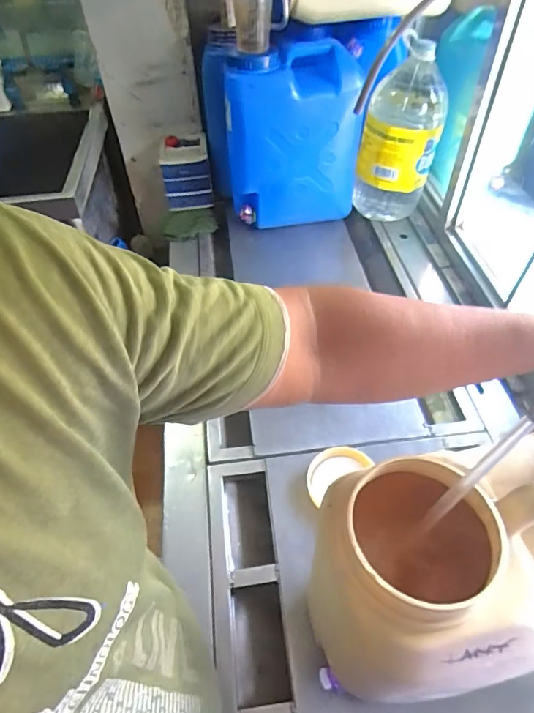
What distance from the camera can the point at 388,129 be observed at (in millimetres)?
1104

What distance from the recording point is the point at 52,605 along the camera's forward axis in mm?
211

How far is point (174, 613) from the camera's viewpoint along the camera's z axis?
358 mm

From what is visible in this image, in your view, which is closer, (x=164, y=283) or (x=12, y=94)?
(x=164, y=283)

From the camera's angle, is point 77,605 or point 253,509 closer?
point 77,605

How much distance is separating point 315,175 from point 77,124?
0.729 metres

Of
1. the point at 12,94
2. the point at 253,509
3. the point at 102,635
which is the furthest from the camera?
the point at 12,94

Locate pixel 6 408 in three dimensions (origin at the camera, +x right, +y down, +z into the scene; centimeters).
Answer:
(-10.7, 2.1, 18.8)

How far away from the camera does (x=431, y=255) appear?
48.84 inches

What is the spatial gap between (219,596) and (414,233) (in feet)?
3.328

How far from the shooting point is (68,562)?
219 mm

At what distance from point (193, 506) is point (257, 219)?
0.799m

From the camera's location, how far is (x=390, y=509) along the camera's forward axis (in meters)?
0.432

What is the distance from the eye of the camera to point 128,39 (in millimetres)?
1126

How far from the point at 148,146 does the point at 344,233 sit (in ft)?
1.994

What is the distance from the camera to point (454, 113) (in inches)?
46.36

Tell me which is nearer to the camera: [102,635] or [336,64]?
[102,635]

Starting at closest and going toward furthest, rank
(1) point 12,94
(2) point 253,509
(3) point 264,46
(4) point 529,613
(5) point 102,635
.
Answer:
(5) point 102,635 → (4) point 529,613 → (2) point 253,509 → (3) point 264,46 → (1) point 12,94

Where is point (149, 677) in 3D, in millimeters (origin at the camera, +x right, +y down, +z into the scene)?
(-78, 213, 304)

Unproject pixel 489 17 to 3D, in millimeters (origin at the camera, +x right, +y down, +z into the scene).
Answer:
(571, -869, 1173)

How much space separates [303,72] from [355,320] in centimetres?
90.3

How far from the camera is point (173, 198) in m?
1.331

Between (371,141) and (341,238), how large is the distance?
27.9 centimetres
